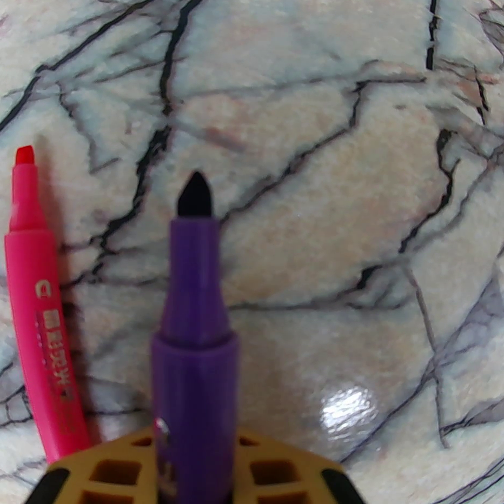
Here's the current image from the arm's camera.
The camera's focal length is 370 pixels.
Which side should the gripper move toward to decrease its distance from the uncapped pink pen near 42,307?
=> left
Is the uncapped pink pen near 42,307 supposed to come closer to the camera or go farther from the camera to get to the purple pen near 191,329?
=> closer
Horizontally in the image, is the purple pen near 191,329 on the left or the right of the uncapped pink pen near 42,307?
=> right
